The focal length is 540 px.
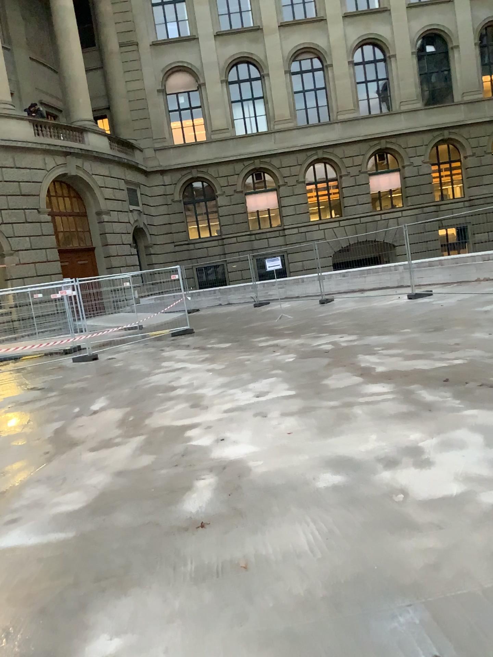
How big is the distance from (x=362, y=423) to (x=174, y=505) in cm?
185

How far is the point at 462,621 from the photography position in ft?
6.78

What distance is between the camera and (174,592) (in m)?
2.55

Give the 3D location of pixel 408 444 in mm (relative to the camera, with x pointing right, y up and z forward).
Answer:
(1190, -897, 3979)

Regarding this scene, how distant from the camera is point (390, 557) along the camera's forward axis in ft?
8.41

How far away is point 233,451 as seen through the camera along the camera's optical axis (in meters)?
4.47

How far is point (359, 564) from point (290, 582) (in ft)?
1.11

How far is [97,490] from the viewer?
403 cm

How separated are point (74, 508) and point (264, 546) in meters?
1.57

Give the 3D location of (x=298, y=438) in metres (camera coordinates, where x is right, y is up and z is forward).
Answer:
(0.44, -0.98, 4.55)

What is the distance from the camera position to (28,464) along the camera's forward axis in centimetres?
489

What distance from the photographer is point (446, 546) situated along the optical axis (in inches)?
101

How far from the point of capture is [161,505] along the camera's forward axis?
3.59 m

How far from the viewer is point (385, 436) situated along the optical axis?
167 inches

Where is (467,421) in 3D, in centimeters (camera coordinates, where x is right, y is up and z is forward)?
(173, -78, 425)

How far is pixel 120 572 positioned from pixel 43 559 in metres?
0.56
